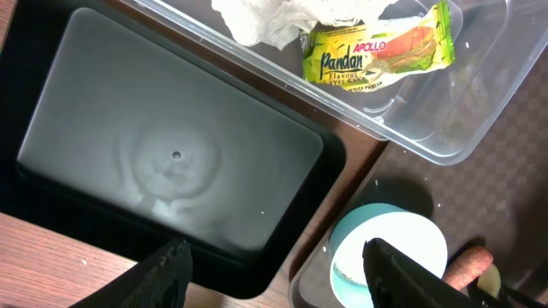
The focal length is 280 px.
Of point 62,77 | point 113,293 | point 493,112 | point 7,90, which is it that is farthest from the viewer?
point 62,77

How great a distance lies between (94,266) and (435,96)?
0.375 m

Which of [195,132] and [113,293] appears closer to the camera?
[113,293]

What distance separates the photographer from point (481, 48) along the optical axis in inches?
8.11

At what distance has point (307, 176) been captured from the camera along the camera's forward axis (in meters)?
0.287

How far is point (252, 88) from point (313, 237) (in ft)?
0.573

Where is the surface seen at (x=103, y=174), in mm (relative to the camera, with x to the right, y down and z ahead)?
(-166, 20, 266)

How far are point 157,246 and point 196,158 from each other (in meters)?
0.097

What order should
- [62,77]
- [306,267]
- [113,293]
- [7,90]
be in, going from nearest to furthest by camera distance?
[113,293] < [7,90] < [62,77] < [306,267]

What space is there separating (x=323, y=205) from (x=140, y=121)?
201 millimetres

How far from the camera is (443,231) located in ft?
1.064

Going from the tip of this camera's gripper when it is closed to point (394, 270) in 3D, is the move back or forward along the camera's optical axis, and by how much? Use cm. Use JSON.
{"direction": "back", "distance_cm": 2.2}

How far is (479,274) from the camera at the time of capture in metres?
0.314

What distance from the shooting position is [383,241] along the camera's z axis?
0.087 m

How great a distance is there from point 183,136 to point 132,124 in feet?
0.155

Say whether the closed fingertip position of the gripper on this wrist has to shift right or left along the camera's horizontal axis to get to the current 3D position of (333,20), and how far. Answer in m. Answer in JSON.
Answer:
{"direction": "right", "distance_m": 0.046}

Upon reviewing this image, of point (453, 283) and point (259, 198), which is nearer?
point (259, 198)

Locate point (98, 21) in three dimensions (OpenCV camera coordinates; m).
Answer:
(-0.150, -0.112, 0.231)

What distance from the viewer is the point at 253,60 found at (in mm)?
238

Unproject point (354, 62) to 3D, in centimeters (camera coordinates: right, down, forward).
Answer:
(7.1, -8.2, 24.8)

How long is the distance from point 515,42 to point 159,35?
10.36 inches

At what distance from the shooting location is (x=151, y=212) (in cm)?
28.1

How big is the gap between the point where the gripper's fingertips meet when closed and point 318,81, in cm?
18.3

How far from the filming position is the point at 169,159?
268mm

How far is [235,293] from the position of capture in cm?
27.3

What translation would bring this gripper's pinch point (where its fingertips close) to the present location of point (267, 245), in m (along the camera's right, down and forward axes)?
(-0.008, 0.065, 0.206)
